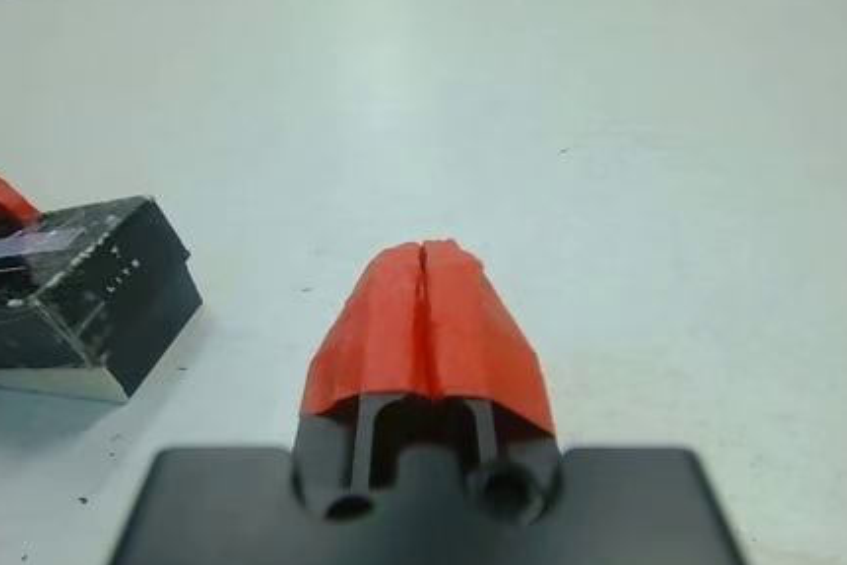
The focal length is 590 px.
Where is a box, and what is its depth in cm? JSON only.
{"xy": [65, 304], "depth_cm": 15.7}
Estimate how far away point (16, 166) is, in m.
0.32
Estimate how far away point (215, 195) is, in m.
0.27
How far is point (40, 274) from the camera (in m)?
0.16
